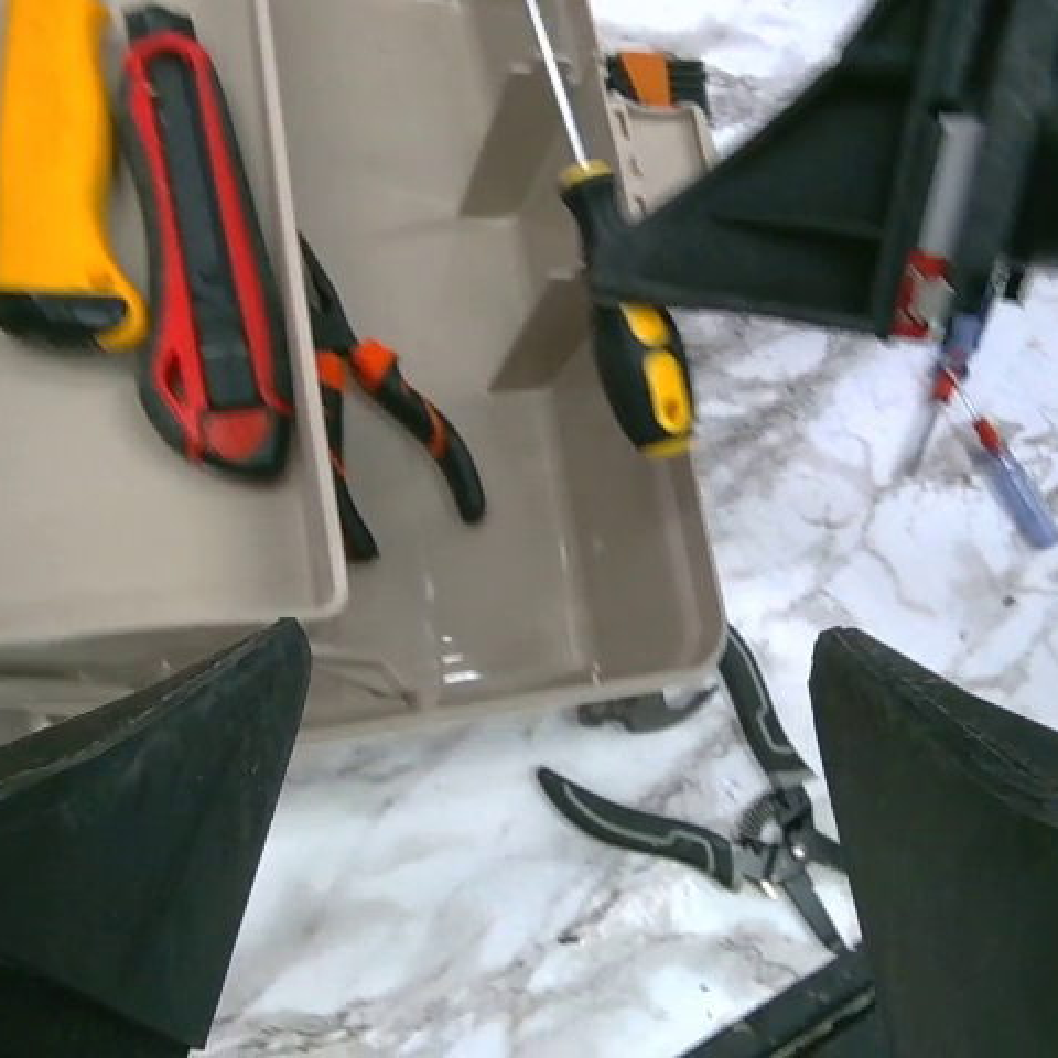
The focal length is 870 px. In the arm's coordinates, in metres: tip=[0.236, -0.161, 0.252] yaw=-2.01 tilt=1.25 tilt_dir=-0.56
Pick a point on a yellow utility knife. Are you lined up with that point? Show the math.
Yellow utility knife: at (56, 285)
Spot straight below the gripper: (387, 771)
Error right in the image ≈ -0.115 m
Error up in the image ≈ 0.107 m
Image right, in the arm's axes = (cos(yaw), sin(yaw)) = (cos(-2.01), sin(-2.01)) = (-0.425, -0.905)
Image up, in the arm's axes = (-sin(yaw), cos(yaw)) = (0.905, -0.425)
Move = error right * image right + error up * image up = -0.115 * (-0.425, -0.905) + 0.107 * (0.905, -0.425) = (0.146, 0.059) m
Goal = tip + move = (0.236, -0.161) + (0.146, 0.059) = (0.382, -0.102) m
Distance to move = sqrt(0.146^2 + 0.059^2) = 0.157 m
Lined up (within 0.02 m)? 0.157 >= 0.02, so no
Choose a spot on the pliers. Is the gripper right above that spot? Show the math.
Pliers: at (369, 362)
Spot straight below the gripper: (387, 771)
Error right in the image ≈ -0.026 m
Error up in the image ≈ 0.175 m
Image right, in the arm's axes = (cos(yaw), sin(yaw)) = (cos(-2.01), sin(-2.01)) = (-0.425, -0.905)
Image up, in the arm's axes = (-sin(yaw), cos(yaw)) = (0.905, -0.425)
Move = error right * image right + error up * image up = -0.026 * (-0.425, -0.905) + 0.175 * (0.905, -0.425) = (0.169, -0.051) m
Goal = tip + move = (0.236, -0.161) + (0.169, -0.051) = (0.405, -0.212) m
Distance to move = sqrt(0.169^2 + (-0.051)^2) = 0.177 m
Lined up (within 0.02 m)? 0.177 >= 0.02, so no
